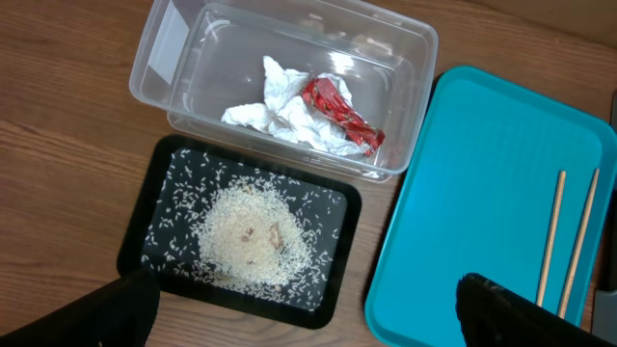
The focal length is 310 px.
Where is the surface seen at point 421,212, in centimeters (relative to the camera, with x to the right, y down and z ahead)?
(16.1, 5.5, 44.9)

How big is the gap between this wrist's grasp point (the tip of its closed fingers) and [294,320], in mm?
359

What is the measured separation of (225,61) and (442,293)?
450 millimetres

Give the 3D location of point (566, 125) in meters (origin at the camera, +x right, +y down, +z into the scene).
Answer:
(0.400, -0.076, 0.483)

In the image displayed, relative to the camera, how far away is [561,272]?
460mm

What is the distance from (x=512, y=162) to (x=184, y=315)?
0.516m

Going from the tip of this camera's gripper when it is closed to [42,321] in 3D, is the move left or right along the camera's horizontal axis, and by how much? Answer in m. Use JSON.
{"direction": "left", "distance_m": 0.052}

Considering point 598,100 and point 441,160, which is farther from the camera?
point 598,100

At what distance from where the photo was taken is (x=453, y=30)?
484 millimetres

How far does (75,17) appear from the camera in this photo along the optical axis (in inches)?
17.02

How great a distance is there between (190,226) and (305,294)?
0.584 ft

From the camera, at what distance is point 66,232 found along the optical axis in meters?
0.404

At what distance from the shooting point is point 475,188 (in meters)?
0.460

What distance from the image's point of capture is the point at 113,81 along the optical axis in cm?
42.8

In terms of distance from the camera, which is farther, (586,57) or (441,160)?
(586,57)

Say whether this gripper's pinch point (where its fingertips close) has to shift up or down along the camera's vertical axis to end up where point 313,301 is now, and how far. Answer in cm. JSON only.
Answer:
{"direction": "down", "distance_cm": 13.8}

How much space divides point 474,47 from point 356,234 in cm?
34.5

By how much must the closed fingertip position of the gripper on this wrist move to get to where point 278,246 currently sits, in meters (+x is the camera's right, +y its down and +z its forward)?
(-0.041, 0.063, 0.328)

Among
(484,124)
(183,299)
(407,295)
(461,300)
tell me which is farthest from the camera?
(484,124)

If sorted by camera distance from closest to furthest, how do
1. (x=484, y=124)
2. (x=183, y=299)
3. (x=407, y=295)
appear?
(x=183, y=299), (x=407, y=295), (x=484, y=124)

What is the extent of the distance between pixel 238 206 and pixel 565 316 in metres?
0.497

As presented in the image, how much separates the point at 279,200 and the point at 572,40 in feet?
1.756

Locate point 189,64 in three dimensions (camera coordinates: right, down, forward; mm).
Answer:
(-165, -152, 430)

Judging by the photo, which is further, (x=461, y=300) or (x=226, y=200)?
(x=226, y=200)

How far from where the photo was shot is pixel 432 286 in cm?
44.1

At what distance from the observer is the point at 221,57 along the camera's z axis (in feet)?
1.446

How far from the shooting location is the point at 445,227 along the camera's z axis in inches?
17.73
